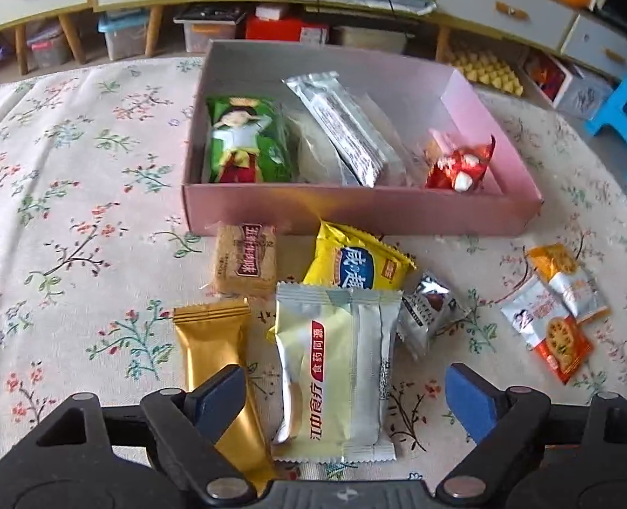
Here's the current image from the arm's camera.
Query: Need depth of the pale-green packet located at (332, 375) from the camera. Report lengths in mm. Tell me briefly.
Result: The pale-green packet located at (332, 375) sits about 178 millimeters away.
Query: Can you tell how far the pink box located at (359, 215) is from the camera in mm? Tell me briefly.
Result: It's about 247 millimeters away.
Query: What distance is there between the pale-green packet located at (332, 375) and the spot at pixel (584, 259) in mm? Tell me briefly.
Result: Somewhere around 253 millimeters.
Query: How far from the camera would you say the spot at pixel (390, 346) is in mm? Tell me briefly.
Result: Looks like 186 millimeters.
Query: How far away does the spot at pixel (626, 366) sit from the point where this was shot in mm? Tell me briefly.
Result: Depth: 228 millimeters.
Query: How far into the scene is the spot at pixel (360, 363), counting from the camera in mm? Tell me briefly.
Result: Its depth is about 181 millimeters.
Query: The spot at pixel (402, 396) is how far from the camera in mm? Tell me briefly.
Result: Somewhere near 202 millimeters.
Query: The spot at pixel (331, 157) is how far from the camera in mm? Tell me briefly.
Result: 263 millimeters, roughly.
